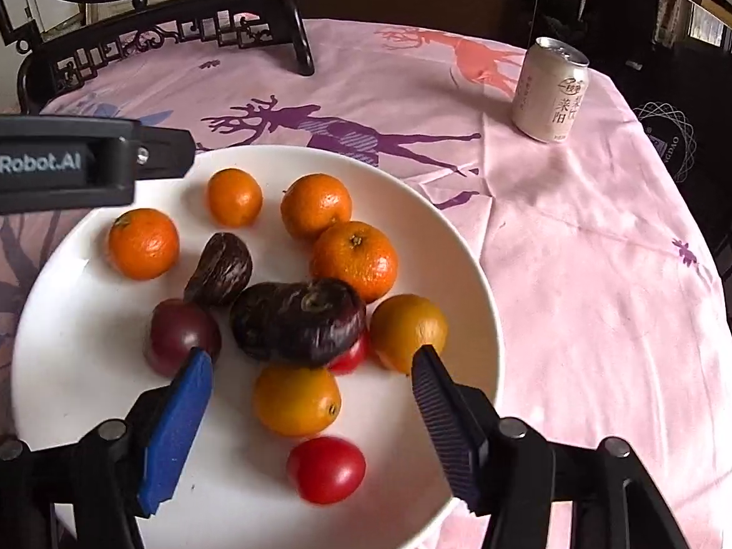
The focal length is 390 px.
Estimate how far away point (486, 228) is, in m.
0.233
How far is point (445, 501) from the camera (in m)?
0.120
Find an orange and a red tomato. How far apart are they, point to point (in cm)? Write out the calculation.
Orange: at (296, 401), depth: about 14.5 cm
Red tomato: at (326, 469), depth: about 13.1 cm
Offset in the image plane: about 2.7 cm
Depth offset = 14.5 - 13.1 = 1.4 cm
Distance = sqrt(offset in the image plane^2 + depth offset^2) = sqrt(2.7^2 + 1.4^2) = 3.0 cm
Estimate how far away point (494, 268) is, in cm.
21.8
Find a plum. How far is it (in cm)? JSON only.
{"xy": [183, 335], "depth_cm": 16.0}
